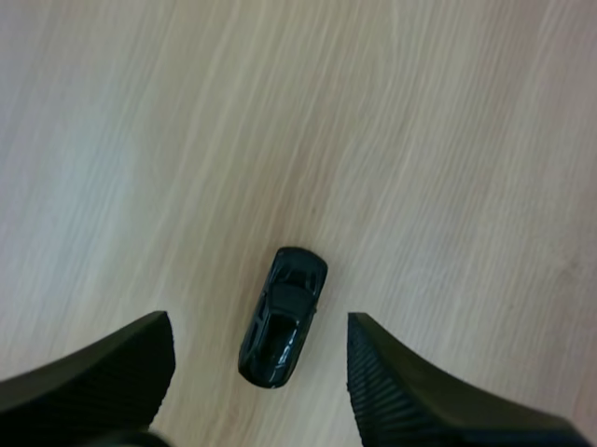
**Can the hand, opened 5.8 cm, get around the car?**
yes

**How long is it, the car? Measure in cm. Tell me briefly.**
About 6.9 cm, I think.

